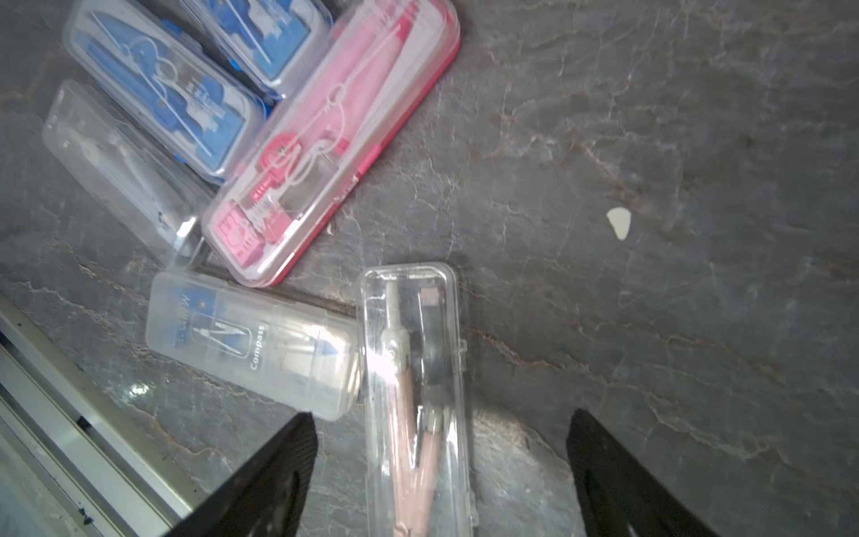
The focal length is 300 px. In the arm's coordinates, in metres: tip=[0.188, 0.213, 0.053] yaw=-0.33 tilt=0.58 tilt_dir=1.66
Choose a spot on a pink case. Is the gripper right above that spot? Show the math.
Pink case: pixel (323, 138)
Where the gripper would land: (462, 387)
Gap right in the image: about -0.064 m
Gap up in the image: about 0.108 m
Image right, in the arm's axes = (cos(yaw), sin(yaw)) = (cos(-0.33), sin(-0.33)) = (0.946, -0.324)
Image up, in the arm's axes = (-sin(yaw), cos(yaw)) = (0.324, 0.946)
Move = gap right * image right + gap up * image up = -0.064 * (0.946, -0.324) + 0.108 * (0.324, 0.946) = (-0.026, 0.123) m
New position = tip + move = (0.188, 0.213) + (-0.026, 0.123) = (0.162, 0.336) m
Length of the move = sqrt((-0.026)^2 + 0.123^2) = 0.126 m
Lined up (within 0.02 m)? 0.126 >= 0.02, so no
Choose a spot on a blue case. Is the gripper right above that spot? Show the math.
Blue case: pixel (204, 116)
Where the gripper would land: (462, 387)
Gap right in the image: about -0.141 m
Gap up in the image: about 0.128 m
Image right, in the arm's axes = (cos(yaw), sin(yaw)) = (cos(-0.33), sin(-0.33)) = (0.946, -0.324)
Image up, in the arm's axes = (-sin(yaw), cos(yaw)) = (0.324, 0.946)
Move = gap right * image right + gap up * image up = -0.141 * (0.946, -0.324) + 0.128 * (0.324, 0.946) = (-0.092, 0.167) m
New position = tip + move = (0.188, 0.213) + (-0.092, 0.167) = (0.096, 0.380) m
Length of the move = sqrt((-0.092)^2 + 0.167^2) = 0.191 m
Lined up (within 0.02 m)? 0.191 >= 0.02, so no
